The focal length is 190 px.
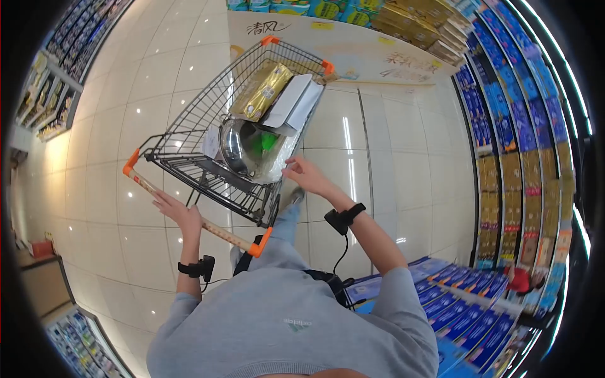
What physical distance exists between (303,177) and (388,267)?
29.3cm

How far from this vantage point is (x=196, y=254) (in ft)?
1.317

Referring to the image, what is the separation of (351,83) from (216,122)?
141.5cm

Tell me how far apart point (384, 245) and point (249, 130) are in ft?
2.699

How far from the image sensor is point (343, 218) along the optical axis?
477 millimetres

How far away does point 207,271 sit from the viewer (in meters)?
0.426

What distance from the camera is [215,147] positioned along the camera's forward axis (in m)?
0.855

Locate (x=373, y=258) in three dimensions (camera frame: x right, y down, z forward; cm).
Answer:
(16.6, 17.5, 40.6)

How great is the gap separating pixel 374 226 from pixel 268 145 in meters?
0.731

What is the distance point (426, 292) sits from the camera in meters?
1.113

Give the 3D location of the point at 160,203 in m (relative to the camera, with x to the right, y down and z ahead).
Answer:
(-0.385, 0.054, 0.421)

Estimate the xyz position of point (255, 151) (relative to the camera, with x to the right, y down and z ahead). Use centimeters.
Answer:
(-24.2, -16.6, 96.5)

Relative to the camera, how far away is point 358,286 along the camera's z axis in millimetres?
1462

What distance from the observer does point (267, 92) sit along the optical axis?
2.571 ft

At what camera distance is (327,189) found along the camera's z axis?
0.440m

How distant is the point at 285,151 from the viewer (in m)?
0.779

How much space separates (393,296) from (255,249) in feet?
1.157

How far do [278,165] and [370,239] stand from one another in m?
0.480
